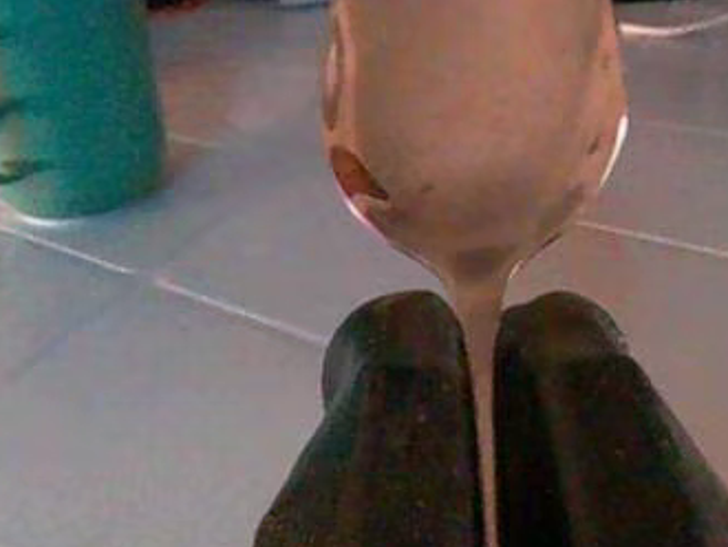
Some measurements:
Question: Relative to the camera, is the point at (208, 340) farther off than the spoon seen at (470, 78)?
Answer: yes

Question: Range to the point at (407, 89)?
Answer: 4.6 in

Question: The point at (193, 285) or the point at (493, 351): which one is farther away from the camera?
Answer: the point at (193, 285)

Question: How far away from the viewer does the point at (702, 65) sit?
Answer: 17.8 in

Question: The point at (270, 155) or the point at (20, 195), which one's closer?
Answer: the point at (20, 195)

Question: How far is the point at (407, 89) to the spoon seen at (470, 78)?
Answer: 0.3 in

